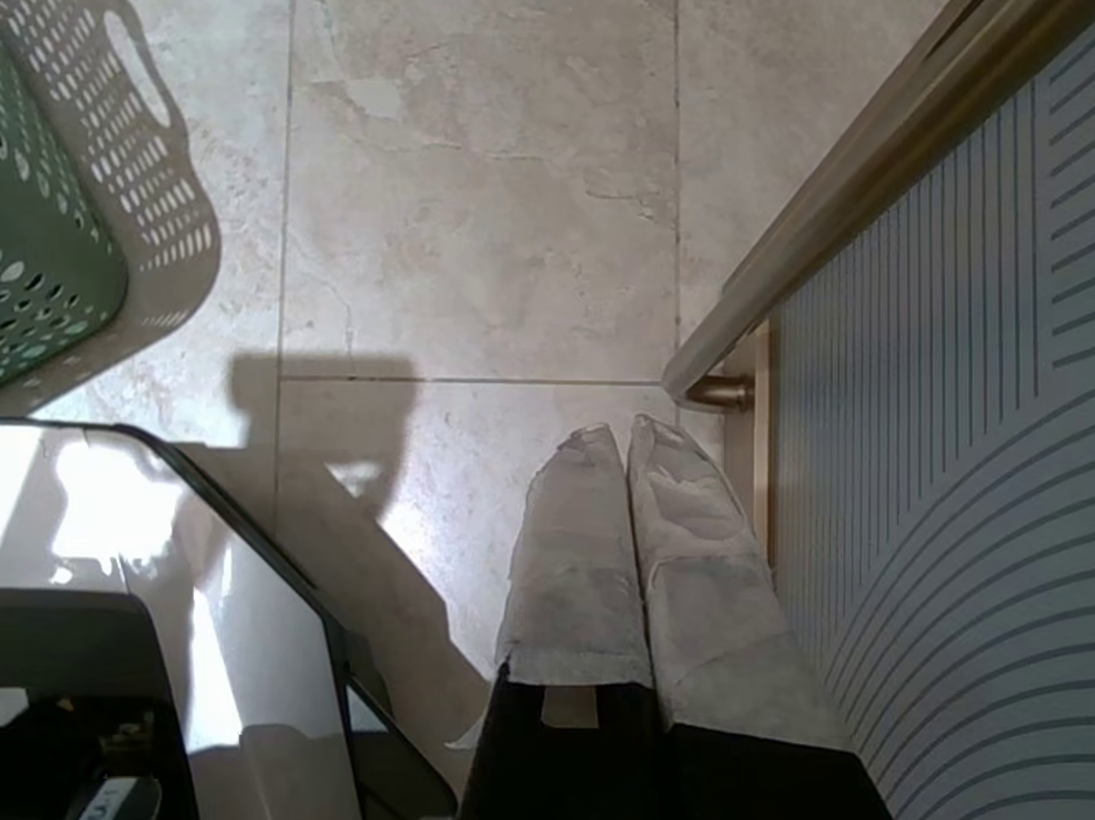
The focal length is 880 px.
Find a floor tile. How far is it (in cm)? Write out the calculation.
Position in the image: (482, 99)
Edge pixels: (291, 179), (674, 185)
Span in pixels = sqrt((674 - 291)^2 + (185 - 179)^2) = 383 px
Actual span ≈ 32.1 cm
Depth = focal length * actual span / span in pixels = 880 * 32.1 / 383 = 73.8 cm
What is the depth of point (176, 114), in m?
0.74
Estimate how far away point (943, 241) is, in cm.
37.7
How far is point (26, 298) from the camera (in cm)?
58.3
